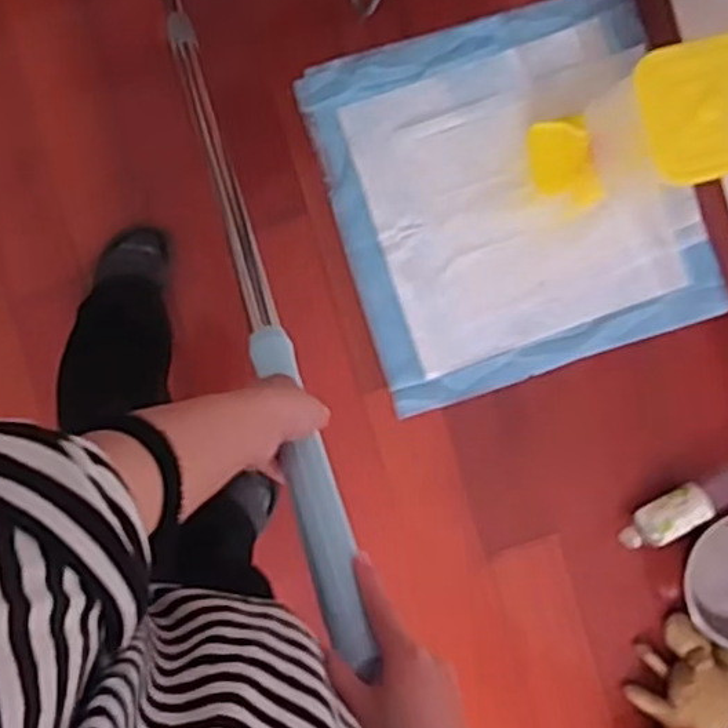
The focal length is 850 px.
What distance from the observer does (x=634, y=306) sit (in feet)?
4.731

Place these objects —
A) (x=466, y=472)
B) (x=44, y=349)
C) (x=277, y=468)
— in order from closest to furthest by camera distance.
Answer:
1. (x=277, y=468)
2. (x=44, y=349)
3. (x=466, y=472)

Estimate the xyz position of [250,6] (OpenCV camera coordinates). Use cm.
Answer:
(-18.2, -56.9, 131.8)

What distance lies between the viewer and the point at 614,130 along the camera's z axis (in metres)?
1.362

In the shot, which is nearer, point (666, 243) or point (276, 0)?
point (276, 0)

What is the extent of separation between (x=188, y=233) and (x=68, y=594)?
1120 mm

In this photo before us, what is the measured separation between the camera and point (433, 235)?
1375 mm

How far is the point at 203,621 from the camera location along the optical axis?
16.25 inches

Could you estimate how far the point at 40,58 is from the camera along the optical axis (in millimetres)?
1262

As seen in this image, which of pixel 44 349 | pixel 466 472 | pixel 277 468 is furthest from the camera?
pixel 466 472

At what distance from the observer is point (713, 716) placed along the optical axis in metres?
1.418

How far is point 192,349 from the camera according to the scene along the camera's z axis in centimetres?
129.3

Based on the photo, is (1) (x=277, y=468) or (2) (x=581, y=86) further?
(2) (x=581, y=86)

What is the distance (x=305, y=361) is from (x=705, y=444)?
2.277ft

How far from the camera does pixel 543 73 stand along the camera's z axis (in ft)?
4.613

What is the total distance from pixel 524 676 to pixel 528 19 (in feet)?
3.494

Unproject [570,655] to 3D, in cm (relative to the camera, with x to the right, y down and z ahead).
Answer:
(33.2, 47.6, 144.8)

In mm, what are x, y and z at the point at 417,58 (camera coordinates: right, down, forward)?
(82, -491, 1365)

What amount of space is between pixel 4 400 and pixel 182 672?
100.3 cm

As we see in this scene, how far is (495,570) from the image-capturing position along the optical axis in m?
1.422

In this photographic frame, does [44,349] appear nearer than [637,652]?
Yes

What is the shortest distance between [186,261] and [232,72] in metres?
0.310

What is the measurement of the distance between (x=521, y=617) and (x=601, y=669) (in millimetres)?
164
